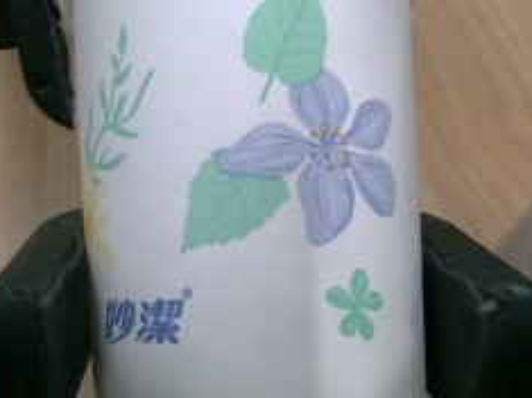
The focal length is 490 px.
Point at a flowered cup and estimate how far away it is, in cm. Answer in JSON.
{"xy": [245, 105], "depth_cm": 6.7}
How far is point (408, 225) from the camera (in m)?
0.075
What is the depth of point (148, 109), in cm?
7.0
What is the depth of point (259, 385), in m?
0.067
